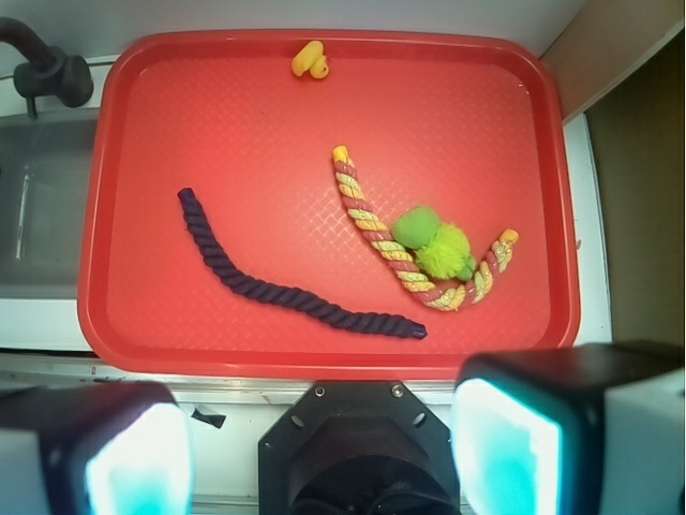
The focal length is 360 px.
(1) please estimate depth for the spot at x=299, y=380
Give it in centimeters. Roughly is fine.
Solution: 27 centimetres.
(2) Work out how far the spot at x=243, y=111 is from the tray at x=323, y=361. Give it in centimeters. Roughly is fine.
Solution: Looks like 22 centimetres.
